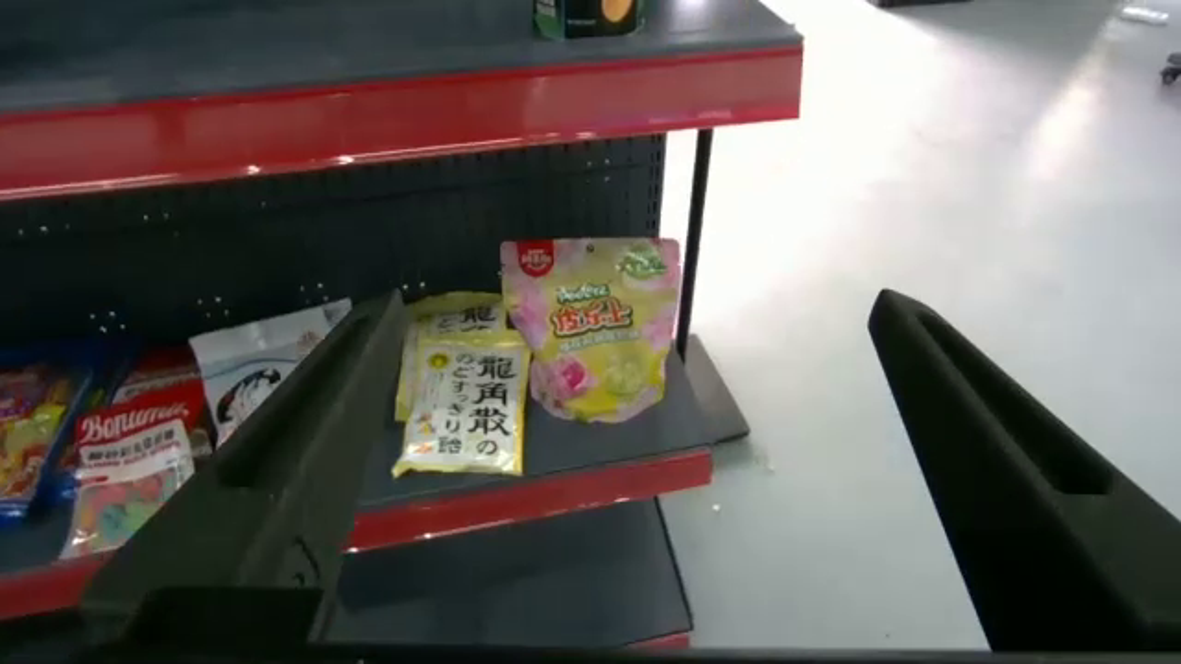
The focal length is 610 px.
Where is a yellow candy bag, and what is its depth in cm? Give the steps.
Position in the image: (593, 288)
Endpoints: (517, 330), (672, 330)
Size in pixels = 672 - 517 = 155 px
True size: about 15.6 cm
Depth = focal length * true size / size in pixels = 610 * 15.6 / 155 = 61.4 cm
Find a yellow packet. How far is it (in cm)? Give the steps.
Position in the image: (465, 425)
Endpoints: (413, 401), (523, 408)
Size in pixels = sqrt((523 - 413)^2 + (408 - 401)^2) = 110 px
True size: about 12.1 cm
Depth = focal length * true size / size in pixels = 610 * 12.1 / 110 = 67.1 cm
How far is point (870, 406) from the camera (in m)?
1.298
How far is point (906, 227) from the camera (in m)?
1.732
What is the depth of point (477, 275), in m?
0.796
